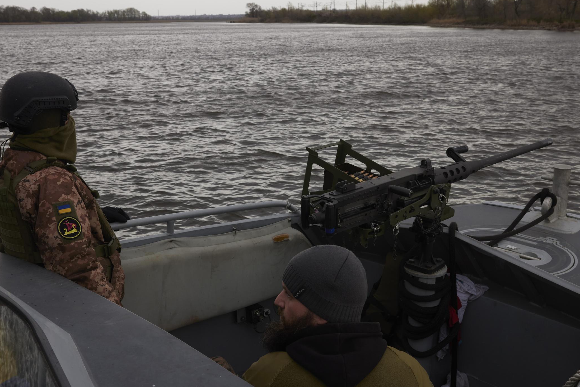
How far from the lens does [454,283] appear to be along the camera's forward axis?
3632 mm

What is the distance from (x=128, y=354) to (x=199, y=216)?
2.35 metres

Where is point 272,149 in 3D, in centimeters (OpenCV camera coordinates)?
(-47, -116, 1627)

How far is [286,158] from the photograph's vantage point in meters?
15.5

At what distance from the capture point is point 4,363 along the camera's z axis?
1339 millimetres

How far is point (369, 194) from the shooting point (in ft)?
12.1

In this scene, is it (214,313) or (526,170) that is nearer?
(214,313)

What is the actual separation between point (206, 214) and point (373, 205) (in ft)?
3.50

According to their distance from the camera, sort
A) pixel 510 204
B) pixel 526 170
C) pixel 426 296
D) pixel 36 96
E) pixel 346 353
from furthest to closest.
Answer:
pixel 526 170 > pixel 510 204 > pixel 426 296 > pixel 36 96 > pixel 346 353

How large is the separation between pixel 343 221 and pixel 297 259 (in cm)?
165

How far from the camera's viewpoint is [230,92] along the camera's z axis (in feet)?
90.3

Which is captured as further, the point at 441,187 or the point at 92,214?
the point at 441,187

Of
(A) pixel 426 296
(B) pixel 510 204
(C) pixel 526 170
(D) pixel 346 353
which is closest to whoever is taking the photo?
(D) pixel 346 353

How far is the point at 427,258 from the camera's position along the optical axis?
364cm

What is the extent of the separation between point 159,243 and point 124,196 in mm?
8969

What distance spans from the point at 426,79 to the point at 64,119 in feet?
102

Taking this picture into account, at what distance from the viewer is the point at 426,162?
406 cm

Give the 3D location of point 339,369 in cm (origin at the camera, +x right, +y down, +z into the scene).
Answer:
(14, 50, 170)

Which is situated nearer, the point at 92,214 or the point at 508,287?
the point at 92,214

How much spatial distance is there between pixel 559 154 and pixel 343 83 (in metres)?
15.5

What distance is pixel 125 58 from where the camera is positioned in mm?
48542

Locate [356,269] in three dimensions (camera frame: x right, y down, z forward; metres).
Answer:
(0.20, 0.23, 1.88)

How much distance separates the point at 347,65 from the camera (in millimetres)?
40918
